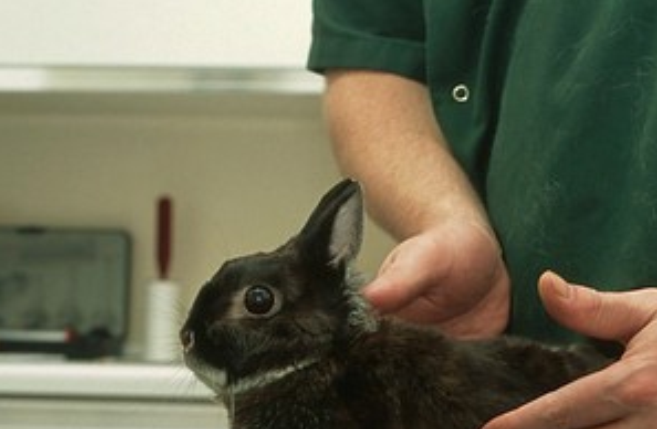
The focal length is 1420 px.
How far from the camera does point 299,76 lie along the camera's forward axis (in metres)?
2.43

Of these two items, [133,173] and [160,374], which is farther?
[133,173]

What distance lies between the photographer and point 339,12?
4.19 ft

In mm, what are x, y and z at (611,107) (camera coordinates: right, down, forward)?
(209, -79, 1037)

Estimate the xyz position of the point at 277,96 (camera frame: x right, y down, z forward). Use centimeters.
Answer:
(-9, -21, 254)

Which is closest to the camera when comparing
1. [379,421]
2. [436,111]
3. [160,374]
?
[379,421]

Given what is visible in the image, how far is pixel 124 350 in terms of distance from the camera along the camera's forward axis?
107 inches

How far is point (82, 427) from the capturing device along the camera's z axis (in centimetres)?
210

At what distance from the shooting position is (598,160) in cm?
104

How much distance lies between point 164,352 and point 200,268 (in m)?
0.27

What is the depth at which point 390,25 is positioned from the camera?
1.27 m

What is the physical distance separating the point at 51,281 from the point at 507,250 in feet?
5.89

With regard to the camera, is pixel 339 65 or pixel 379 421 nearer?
pixel 379 421

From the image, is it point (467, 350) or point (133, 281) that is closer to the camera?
point (467, 350)

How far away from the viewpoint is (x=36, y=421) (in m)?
2.11

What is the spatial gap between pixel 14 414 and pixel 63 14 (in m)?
0.74

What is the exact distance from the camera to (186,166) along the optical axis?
9.17 ft

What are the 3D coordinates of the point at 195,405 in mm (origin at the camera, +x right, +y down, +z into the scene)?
(-191, 276, 2061)

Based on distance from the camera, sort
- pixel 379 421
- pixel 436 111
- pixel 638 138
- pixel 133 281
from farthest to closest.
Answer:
pixel 133 281, pixel 436 111, pixel 638 138, pixel 379 421

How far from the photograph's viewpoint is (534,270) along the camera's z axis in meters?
1.07

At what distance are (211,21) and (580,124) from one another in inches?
58.3

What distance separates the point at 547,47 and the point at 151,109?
1747 millimetres

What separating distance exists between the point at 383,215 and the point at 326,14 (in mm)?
196
